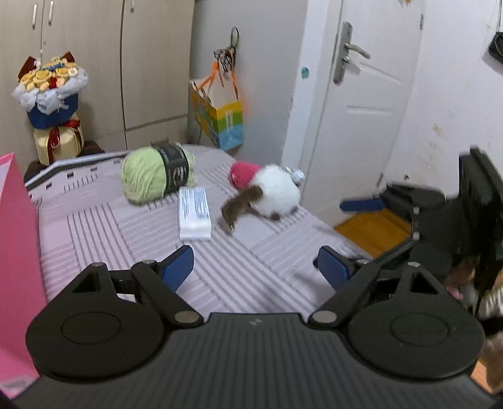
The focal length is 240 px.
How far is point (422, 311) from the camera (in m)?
0.051
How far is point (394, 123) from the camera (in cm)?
113.4
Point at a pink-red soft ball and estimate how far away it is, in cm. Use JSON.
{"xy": [242, 173], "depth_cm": 38.8}
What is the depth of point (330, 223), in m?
1.273
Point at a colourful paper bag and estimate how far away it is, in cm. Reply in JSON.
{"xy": [223, 120], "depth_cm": 76.0}
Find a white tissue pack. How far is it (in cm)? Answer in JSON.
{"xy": [195, 212], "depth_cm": 30.3}
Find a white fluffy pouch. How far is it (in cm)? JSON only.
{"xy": [277, 195], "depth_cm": 31.7}
